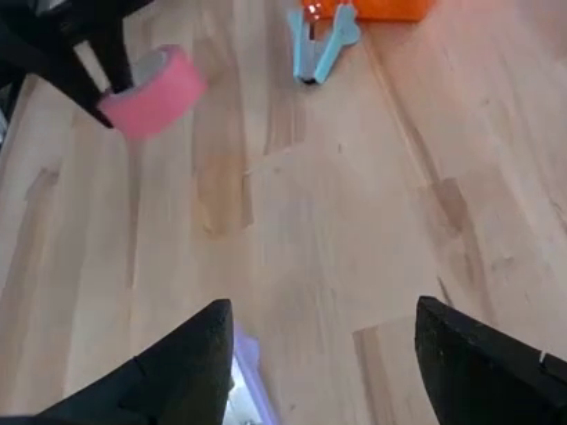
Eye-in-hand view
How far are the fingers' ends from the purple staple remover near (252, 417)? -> The distance separating the purple staple remover near (252, 417) from the fingertips is 0.105 m.
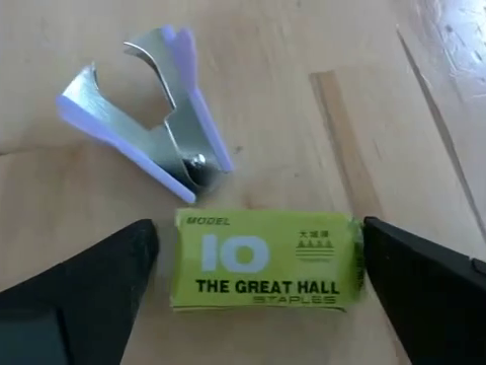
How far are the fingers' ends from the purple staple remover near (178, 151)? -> The distance separating the purple staple remover near (178, 151) from the fingertips is 0.039 m.
